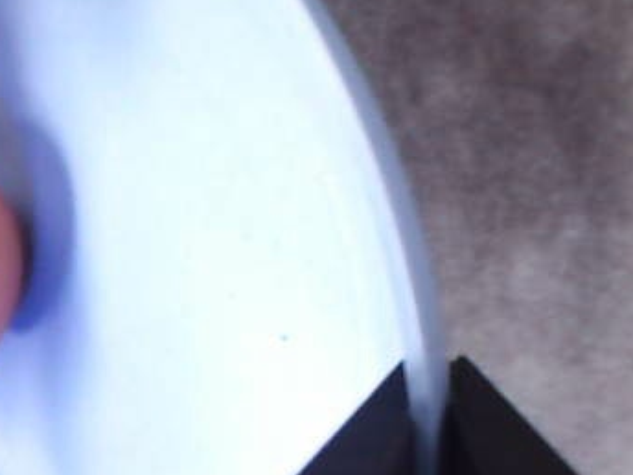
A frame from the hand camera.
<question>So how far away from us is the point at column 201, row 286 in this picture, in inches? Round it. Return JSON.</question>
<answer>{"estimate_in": 7}</answer>
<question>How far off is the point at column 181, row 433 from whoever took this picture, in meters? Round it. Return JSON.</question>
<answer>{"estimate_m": 0.18}</answer>
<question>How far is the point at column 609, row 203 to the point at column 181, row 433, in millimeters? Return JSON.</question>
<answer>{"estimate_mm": 99}</answer>
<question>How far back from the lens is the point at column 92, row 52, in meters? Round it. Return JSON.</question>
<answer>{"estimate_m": 0.17}</answer>
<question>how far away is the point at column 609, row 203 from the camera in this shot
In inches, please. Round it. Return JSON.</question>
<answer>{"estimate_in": 6}</answer>
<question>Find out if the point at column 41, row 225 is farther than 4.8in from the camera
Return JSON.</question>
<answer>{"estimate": true}</answer>
